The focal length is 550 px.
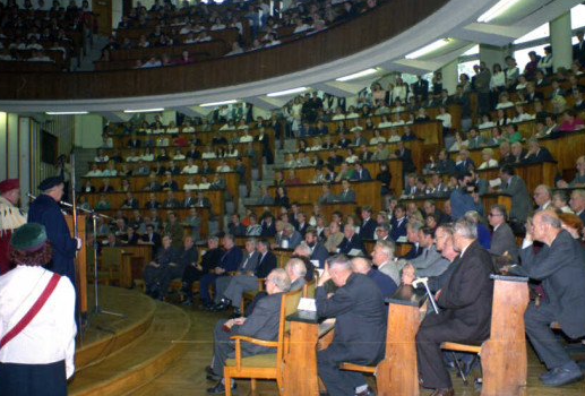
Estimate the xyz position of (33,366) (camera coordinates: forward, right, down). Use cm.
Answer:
(266, -122, 79)

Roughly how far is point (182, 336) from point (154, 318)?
34.4 inches

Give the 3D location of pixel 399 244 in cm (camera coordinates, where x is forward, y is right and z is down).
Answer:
(735, 144, 63)

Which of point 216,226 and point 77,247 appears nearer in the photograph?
point 77,247

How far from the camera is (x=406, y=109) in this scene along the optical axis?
39.1 feet

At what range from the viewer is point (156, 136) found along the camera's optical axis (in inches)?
600

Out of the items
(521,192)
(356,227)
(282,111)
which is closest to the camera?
(521,192)

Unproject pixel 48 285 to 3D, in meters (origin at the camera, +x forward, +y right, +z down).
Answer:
(2.64, -1.14, 0.41)

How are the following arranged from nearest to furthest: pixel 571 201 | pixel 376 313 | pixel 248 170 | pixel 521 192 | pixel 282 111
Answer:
pixel 376 313
pixel 571 201
pixel 521 192
pixel 248 170
pixel 282 111

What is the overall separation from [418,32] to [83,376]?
7009mm

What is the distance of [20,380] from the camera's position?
265cm

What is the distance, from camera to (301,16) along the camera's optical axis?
43.0 ft

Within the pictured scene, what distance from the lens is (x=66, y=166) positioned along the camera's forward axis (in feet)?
49.4

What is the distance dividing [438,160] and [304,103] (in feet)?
18.9

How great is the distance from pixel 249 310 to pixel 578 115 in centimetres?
575

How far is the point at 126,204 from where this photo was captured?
1209cm

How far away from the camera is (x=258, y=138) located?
13303 millimetres

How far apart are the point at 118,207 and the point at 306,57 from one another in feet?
17.2

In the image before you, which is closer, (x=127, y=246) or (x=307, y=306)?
(x=307, y=306)

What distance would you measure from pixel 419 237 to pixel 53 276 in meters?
4.34

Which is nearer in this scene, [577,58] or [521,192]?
[521,192]

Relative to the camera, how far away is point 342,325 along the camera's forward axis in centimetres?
394

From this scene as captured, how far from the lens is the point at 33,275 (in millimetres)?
2647
